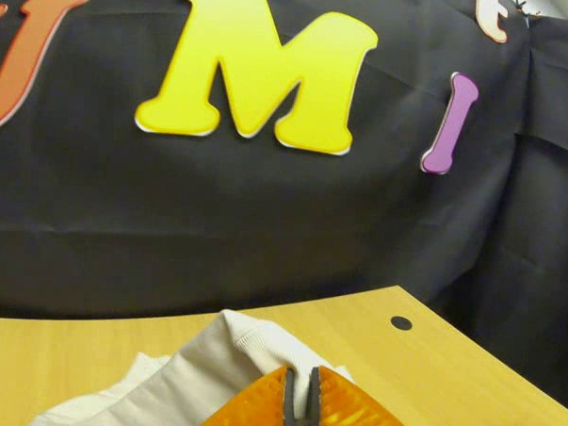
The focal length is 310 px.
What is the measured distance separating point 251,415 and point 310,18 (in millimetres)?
533

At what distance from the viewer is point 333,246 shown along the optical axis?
0.59 metres

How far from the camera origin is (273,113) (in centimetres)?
43.1

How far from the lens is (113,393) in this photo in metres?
0.28

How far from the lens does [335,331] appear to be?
52.3cm

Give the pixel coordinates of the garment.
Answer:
[150,413]

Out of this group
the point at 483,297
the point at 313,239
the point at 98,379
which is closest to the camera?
the point at 98,379

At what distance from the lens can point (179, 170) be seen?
40.9cm

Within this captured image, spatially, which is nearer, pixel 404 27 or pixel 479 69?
pixel 404 27

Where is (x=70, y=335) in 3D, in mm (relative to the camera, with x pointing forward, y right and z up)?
(361, -356, -208)

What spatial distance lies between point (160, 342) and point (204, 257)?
176 millimetres

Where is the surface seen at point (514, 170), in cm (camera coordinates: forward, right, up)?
(72.2, 70.0, 17.5)

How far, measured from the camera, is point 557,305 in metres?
0.61

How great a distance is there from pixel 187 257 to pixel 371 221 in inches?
14.70

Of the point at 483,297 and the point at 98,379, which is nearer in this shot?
the point at 98,379

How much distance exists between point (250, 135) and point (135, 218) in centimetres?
21.6

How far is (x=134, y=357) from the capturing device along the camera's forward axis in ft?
1.19

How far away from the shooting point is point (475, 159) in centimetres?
69.6
